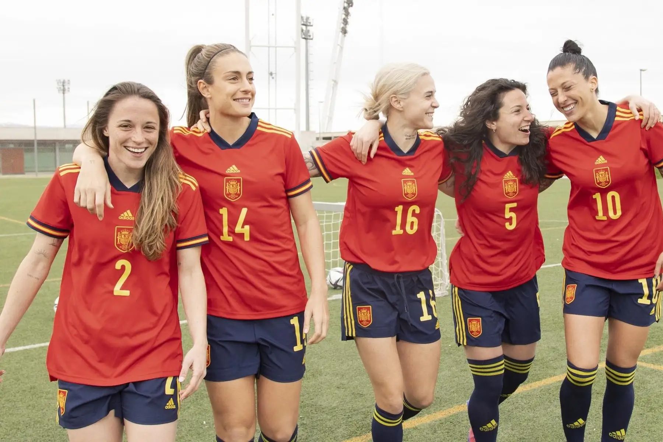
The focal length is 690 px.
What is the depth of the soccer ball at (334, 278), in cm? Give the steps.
Endpoints: (335, 267), (335, 289)
Actual size ≈ 28.3 cm
Size in pixels = 289 - 267 = 22 px
Distance = focal length · actual size / size in pixels = 690 · 28.3 / 22 = 887.6 cm
